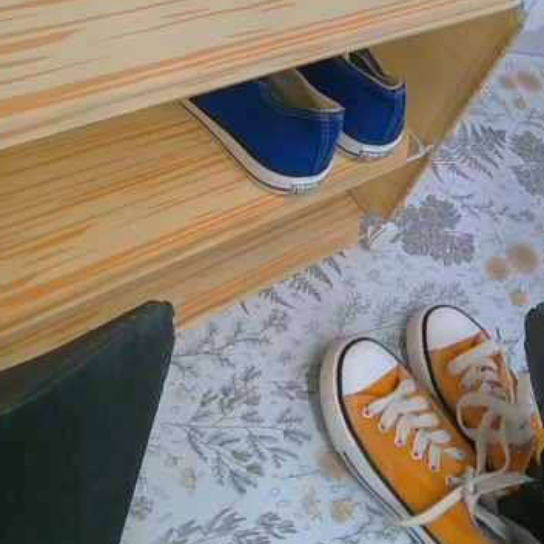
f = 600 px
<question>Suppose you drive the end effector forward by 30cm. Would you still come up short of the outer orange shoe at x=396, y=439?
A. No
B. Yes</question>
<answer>A. No</answer>
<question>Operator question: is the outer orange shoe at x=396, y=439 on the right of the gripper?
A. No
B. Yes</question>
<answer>B. Yes</answer>
